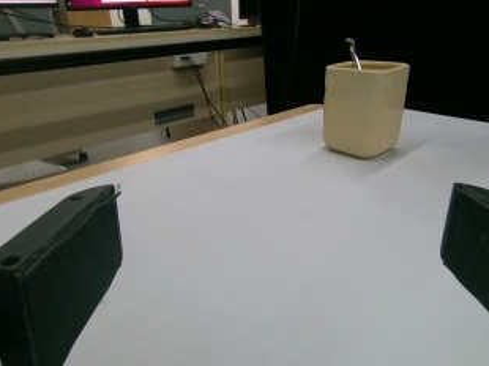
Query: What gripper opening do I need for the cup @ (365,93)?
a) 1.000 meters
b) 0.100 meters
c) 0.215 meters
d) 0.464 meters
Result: b
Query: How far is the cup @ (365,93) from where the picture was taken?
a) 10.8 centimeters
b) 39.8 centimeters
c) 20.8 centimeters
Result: b
